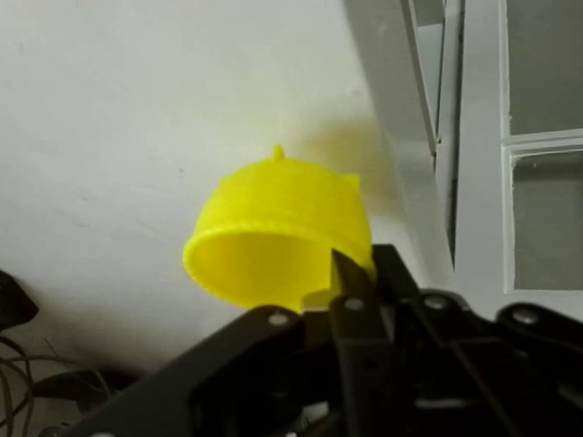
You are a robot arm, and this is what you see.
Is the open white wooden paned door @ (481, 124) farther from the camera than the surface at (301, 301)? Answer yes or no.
Yes
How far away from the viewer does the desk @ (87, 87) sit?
~178 millimeters
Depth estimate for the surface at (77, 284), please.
~335 millimeters
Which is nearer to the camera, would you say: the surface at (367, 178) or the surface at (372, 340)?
The surface at (372, 340)
